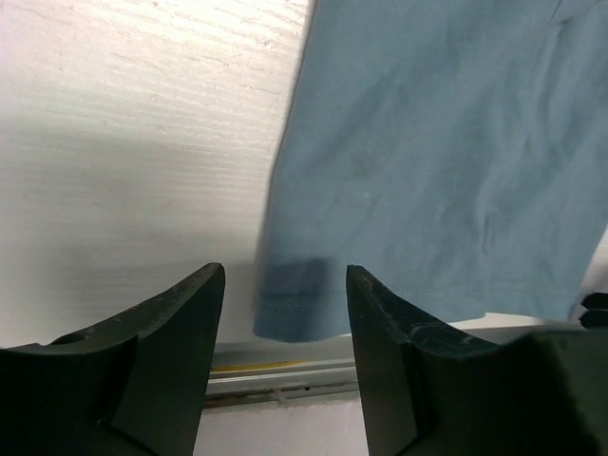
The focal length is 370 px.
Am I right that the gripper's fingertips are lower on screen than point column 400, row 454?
no
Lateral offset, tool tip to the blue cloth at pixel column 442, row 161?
3.0 in right
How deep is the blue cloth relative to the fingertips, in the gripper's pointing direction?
~2.3 in
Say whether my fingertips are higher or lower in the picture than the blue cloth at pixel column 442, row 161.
lower
